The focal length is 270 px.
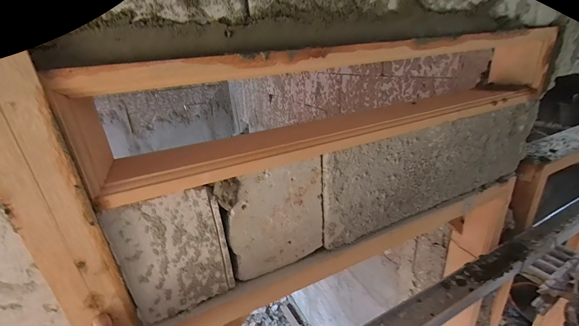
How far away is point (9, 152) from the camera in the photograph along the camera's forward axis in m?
0.23

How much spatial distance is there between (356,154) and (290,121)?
1.45 m

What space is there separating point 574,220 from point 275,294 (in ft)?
3.39

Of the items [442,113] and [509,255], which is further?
[509,255]

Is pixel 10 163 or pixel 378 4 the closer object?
pixel 10 163

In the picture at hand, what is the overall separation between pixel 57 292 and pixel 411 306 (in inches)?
27.16

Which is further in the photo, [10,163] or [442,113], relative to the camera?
[442,113]

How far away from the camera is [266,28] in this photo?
1.042 feet

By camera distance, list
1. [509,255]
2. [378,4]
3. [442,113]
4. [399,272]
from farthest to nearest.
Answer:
[399,272] > [509,255] > [442,113] > [378,4]

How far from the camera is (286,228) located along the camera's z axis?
43.8 centimetres

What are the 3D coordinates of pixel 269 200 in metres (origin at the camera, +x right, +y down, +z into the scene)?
(-0.031, 0.058, 0.408)

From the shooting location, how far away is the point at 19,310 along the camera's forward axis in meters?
0.30

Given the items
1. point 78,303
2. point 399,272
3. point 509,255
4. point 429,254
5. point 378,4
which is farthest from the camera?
point 399,272

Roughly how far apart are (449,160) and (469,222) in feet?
1.19

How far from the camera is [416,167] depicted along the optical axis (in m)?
0.52

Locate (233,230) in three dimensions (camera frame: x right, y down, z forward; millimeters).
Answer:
(-84, 100, 399)

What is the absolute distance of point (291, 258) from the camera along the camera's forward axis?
0.46m

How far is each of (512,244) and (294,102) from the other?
1295mm

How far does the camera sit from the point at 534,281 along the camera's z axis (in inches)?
40.36

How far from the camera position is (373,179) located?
472 mm

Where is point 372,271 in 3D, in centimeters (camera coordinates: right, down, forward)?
(42.2, 54.9, 135.1)

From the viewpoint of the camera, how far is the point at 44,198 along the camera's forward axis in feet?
0.85

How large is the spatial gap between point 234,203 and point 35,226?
0.684 ft
